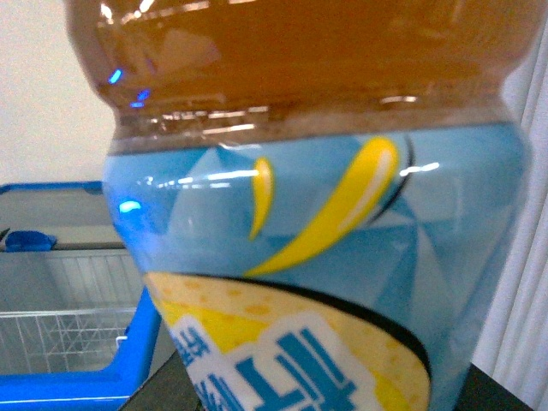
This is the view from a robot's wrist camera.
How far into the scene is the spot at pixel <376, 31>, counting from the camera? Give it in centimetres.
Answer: 10.4cm.
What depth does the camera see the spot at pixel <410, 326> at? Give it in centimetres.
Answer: 8.4cm.
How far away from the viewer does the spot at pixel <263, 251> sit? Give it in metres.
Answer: 0.089m.
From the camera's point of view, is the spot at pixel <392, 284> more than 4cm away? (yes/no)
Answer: Yes.
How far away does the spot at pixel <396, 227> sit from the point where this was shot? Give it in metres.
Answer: 0.093m.
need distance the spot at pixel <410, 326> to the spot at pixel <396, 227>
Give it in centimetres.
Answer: 2.6cm.
